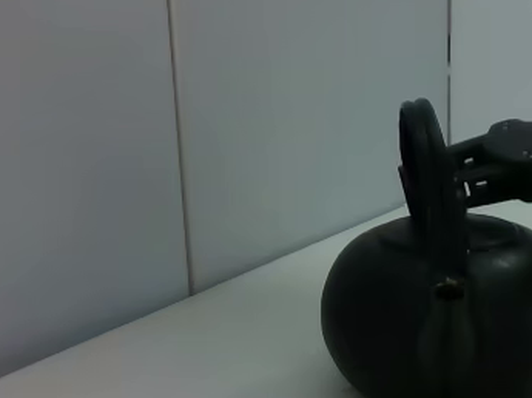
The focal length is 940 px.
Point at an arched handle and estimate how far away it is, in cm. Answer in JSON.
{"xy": [437, 207], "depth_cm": 43.2}
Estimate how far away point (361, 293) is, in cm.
45.7
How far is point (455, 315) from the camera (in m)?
0.43
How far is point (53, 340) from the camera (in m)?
0.59
